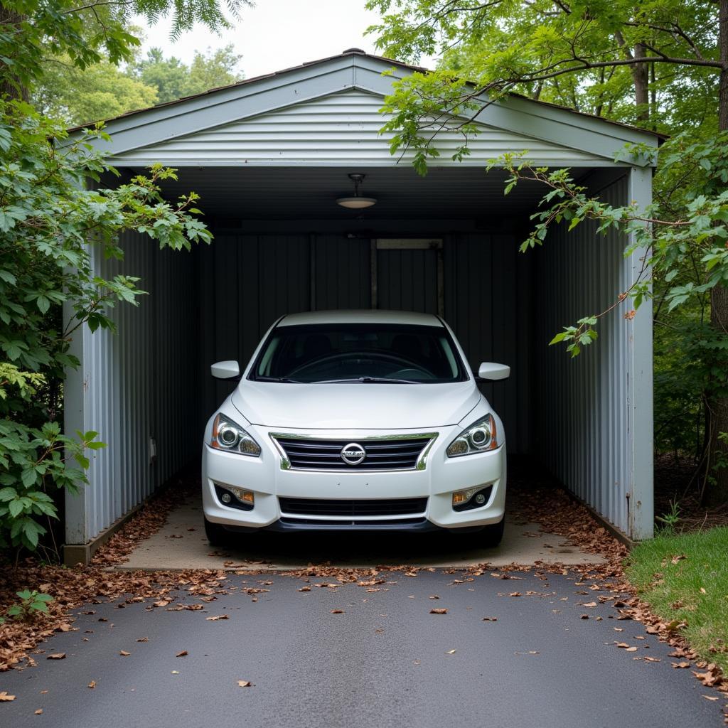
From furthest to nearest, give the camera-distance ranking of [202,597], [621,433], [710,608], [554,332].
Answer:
1. [554,332]
2. [621,433]
3. [202,597]
4. [710,608]

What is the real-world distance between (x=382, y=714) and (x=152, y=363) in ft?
19.8

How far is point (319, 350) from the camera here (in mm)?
7992

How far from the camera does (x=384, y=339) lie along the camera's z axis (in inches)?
319

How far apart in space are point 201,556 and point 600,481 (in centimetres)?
364

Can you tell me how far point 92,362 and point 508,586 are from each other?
368 centimetres

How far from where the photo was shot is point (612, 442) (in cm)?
756

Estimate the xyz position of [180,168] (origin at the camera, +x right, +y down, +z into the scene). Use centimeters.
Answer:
(-163, -174, 773)

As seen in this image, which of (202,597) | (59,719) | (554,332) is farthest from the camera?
(554,332)

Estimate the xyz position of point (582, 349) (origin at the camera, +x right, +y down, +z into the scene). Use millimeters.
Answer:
(2206, -147, 8766)

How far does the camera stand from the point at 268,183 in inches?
360

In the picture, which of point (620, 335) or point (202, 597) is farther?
point (620, 335)

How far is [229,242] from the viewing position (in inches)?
490

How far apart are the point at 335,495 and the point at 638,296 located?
2526 millimetres

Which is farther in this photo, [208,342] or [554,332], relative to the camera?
[208,342]

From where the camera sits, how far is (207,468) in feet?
22.0

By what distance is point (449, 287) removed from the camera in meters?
12.5

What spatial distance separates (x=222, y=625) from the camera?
5297mm

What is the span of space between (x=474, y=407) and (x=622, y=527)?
5.50ft

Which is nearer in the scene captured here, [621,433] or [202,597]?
[202,597]

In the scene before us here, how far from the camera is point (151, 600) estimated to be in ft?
19.3

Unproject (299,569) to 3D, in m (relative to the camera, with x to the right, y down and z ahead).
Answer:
(-0.49, 1.57, 6.63)

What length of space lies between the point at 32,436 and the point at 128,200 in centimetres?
184
